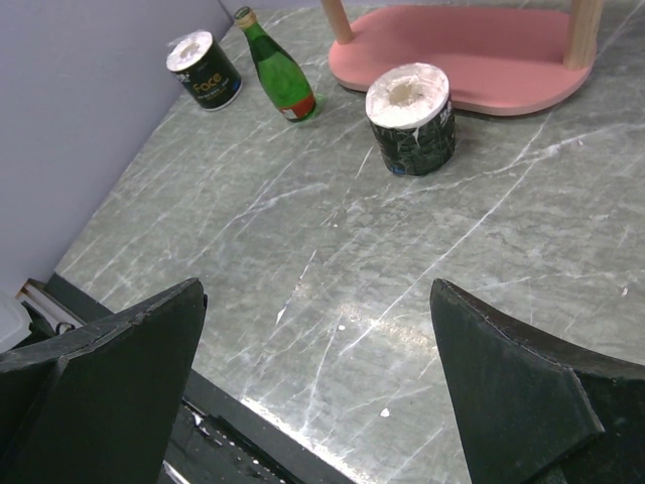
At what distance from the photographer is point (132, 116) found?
0.82 metres

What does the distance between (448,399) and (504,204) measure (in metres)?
0.23

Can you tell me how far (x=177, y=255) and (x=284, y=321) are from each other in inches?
9.38

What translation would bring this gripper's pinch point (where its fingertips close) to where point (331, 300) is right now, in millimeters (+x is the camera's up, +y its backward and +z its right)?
(-57, -345, 6)

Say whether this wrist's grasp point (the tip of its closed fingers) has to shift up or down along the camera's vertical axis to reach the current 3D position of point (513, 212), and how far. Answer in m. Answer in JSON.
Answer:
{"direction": "up", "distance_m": 0.051}

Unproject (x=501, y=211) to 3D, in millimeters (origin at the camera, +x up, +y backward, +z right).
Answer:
(34, -464, 201)

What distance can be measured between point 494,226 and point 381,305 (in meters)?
0.16

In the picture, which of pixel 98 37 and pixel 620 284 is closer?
pixel 620 284

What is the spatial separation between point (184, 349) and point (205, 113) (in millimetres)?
745

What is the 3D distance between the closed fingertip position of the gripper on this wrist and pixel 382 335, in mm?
320

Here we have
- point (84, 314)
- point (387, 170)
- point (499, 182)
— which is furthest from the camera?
point (84, 314)

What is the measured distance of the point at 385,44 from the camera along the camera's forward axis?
2.074 ft

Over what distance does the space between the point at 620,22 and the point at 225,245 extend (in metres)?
0.63

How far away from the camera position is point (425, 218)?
497 mm

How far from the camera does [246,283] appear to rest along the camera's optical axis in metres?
0.56

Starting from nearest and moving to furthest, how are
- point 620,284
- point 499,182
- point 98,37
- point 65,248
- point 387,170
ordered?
point 620,284 → point 499,182 → point 387,170 → point 98,37 → point 65,248

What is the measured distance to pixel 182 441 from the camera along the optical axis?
1.584 feet

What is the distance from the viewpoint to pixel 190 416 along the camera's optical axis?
49.3 cm

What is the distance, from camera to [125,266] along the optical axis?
670 mm

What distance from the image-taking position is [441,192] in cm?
50.5

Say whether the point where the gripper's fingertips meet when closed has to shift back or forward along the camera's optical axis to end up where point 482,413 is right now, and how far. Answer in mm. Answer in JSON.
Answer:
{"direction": "back", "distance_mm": 51}

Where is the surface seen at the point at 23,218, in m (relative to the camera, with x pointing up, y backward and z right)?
(0.039, -0.707, -0.555)

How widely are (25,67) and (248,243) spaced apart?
0.49m

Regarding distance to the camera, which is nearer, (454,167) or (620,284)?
(620,284)

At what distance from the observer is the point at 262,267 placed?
0.56 m

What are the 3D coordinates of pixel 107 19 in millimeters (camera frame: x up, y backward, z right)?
(414, -734, -419)
